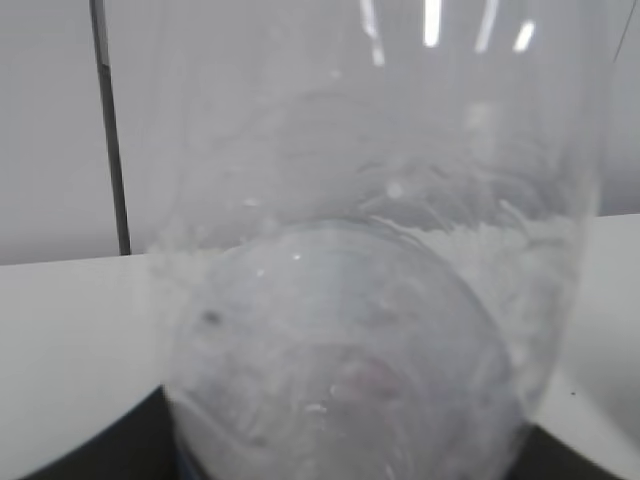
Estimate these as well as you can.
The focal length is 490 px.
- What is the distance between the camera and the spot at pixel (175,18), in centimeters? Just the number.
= 30.3
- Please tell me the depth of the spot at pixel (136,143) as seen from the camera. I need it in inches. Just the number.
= 13.2
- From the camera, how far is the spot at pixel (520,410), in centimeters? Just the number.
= 24.2
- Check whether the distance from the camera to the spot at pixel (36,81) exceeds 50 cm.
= no
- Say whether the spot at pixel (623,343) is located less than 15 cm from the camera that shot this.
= no
